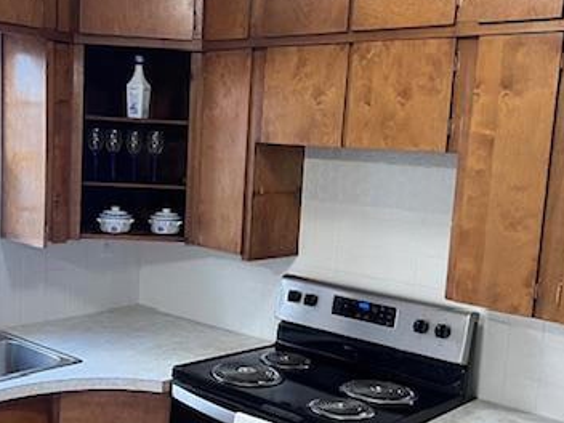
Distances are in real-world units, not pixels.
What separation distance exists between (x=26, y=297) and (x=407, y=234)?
5.07 ft

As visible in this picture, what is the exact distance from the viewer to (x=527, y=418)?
2281 mm

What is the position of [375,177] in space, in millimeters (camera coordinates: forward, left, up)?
(2661, -327, 119)

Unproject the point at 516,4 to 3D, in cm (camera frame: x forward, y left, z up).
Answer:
(206, -62, 55)

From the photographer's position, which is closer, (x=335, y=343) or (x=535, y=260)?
(x=535, y=260)

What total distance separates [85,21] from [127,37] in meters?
0.16

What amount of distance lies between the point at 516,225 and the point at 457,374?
1.88 feet

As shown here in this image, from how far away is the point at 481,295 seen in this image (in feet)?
7.08

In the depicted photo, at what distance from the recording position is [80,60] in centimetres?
273

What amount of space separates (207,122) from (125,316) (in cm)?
98

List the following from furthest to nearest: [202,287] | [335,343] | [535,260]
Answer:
[202,287] > [335,343] > [535,260]

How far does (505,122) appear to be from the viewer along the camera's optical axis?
2085 mm

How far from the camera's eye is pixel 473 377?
2.44 meters

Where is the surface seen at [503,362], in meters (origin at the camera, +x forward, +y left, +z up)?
(2.38, -0.69, -0.48)

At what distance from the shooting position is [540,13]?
202cm

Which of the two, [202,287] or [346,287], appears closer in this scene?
[346,287]

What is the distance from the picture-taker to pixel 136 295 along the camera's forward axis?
342 centimetres

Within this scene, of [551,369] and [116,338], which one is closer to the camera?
[551,369]

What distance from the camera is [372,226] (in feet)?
8.75

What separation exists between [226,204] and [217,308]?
23.4 inches

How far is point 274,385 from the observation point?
7.78ft

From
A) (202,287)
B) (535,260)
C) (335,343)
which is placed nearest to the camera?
(535,260)

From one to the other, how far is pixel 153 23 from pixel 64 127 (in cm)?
50
